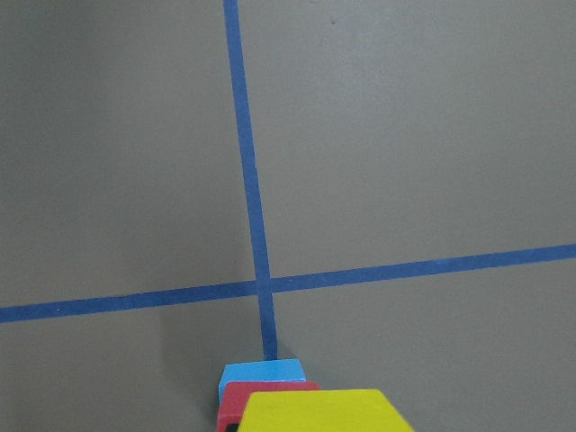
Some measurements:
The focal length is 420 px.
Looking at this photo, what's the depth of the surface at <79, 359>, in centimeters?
The surface at <79, 359> sits about 27.5 cm away.
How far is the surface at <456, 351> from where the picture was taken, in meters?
Close to 0.289 m.
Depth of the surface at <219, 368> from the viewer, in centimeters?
27.9 cm or so.
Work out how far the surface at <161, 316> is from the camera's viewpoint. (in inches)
I'd estimate 11.0 in.
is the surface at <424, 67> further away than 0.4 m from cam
no
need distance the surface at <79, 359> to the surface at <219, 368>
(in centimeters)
About 9.2 cm.
